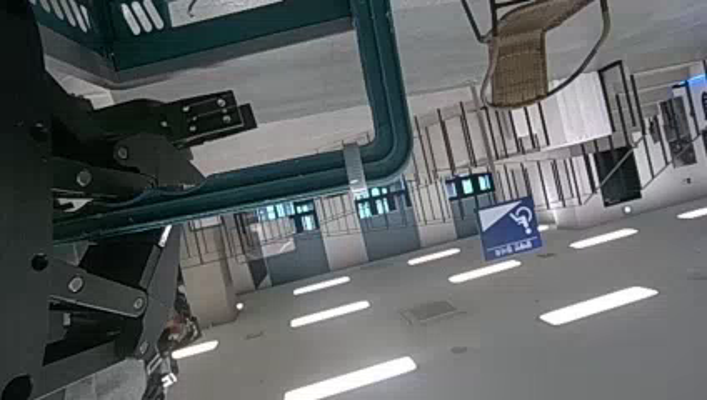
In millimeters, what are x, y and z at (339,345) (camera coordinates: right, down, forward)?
(-200, 1726, 4389)

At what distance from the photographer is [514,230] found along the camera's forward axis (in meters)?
3.934

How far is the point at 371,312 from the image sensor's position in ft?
17.301

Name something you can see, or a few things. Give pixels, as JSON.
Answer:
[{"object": "handle", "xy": [389, 117]}]

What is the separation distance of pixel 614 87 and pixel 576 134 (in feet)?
2.906

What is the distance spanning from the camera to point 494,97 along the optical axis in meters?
1.944

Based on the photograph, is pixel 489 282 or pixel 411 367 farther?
pixel 489 282

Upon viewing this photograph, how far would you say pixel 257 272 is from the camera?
27.248 feet

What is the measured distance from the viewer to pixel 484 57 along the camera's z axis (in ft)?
10.498

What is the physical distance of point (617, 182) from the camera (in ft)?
20.867

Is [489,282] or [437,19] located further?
[489,282]

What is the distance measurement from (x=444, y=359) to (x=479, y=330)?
0.618 metres

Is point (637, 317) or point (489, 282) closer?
point (637, 317)

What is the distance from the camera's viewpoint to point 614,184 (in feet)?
20.965

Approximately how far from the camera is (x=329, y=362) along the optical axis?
13.192 feet

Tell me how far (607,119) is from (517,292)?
2.701m

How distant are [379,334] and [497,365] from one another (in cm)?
162.1

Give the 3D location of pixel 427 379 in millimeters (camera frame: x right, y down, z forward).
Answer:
(636, 1555, 3192)
